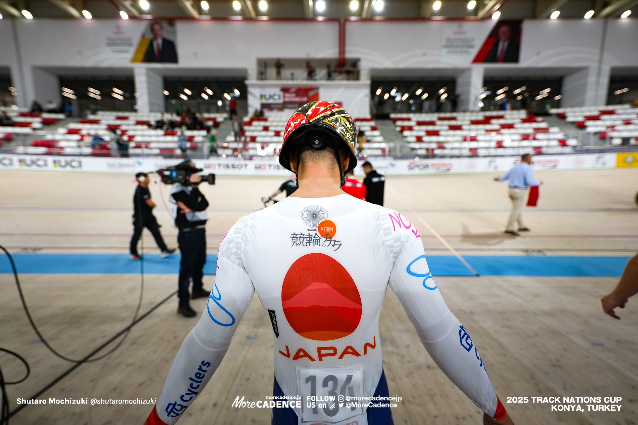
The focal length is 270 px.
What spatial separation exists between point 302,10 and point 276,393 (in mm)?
27481

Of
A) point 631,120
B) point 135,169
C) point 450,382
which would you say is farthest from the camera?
point 631,120

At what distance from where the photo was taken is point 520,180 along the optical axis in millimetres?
5723

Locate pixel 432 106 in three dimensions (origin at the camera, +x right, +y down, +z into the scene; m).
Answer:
(11.05, -10.36, 26.34)

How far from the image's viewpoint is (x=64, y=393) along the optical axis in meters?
2.10

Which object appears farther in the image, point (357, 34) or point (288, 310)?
point (357, 34)

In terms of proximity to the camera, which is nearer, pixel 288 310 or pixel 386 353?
pixel 288 310

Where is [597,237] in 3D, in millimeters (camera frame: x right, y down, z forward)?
(5859, 527, 5668)

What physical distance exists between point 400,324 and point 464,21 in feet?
86.0

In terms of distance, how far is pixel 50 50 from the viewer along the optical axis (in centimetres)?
2145

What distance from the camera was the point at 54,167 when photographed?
520 inches

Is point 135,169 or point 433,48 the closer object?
point 135,169

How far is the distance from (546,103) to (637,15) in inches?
301

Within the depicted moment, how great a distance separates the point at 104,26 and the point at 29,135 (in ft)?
44.4

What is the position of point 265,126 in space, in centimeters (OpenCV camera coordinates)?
(-396, -633, 1994)

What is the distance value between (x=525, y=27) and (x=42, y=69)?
39.0 meters

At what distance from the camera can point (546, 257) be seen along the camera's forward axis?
481 cm

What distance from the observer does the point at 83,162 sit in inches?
532

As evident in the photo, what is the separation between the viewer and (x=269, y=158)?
1397 cm

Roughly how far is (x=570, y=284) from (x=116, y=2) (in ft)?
94.6

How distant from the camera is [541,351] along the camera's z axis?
2492 mm

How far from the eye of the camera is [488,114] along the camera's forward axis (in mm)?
22297

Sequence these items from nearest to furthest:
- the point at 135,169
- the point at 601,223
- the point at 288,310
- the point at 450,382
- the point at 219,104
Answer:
the point at 288,310 → the point at 450,382 → the point at 601,223 → the point at 135,169 → the point at 219,104
